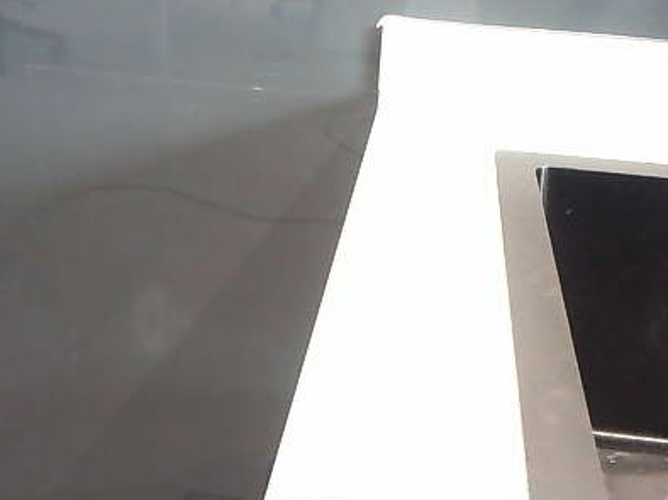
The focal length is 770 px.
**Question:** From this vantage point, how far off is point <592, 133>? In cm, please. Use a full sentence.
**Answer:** From where the picture was taken, point <592, 133> is about 55.6 centimeters away.

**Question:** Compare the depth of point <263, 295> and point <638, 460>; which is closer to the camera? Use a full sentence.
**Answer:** Of the two, point <263, 295> and point <638, 460>, the one nearest the camera is point <638, 460>.

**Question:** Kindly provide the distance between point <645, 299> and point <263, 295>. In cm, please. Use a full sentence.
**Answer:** In the real scene, point <645, 299> and point <263, 295> are separated by 35.0 centimeters, point to point.

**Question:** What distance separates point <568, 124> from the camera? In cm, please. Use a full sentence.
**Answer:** The z-distance from the camera to point <568, 124> is 56.8 centimeters.

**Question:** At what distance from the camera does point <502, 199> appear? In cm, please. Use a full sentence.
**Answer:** Point <502, 199> has a depth from the camera of 43.1 centimeters.

